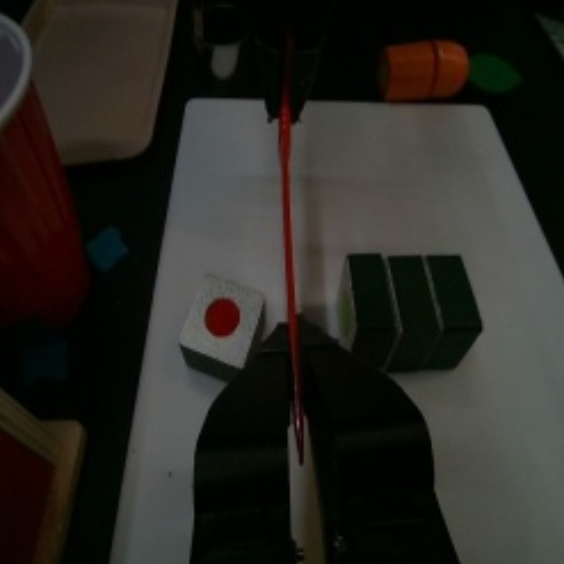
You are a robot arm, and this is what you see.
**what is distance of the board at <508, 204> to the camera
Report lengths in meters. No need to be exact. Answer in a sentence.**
The camera is separated from the board at <508, 204> by 0.26 m.

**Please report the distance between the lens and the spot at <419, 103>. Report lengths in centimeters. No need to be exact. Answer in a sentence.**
Along the camera's viewing axis, the spot at <419, 103> is 32 cm out.

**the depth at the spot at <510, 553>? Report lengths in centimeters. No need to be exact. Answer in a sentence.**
Measured from the camera, the spot at <510, 553> is 15 cm away.

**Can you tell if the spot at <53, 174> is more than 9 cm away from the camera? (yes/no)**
Yes

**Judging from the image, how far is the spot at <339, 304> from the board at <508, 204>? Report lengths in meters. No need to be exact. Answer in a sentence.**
The direct distance between the spot at <339, 304> and the board at <508, 204> works out to 0.15 m.

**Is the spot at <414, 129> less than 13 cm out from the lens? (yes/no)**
No

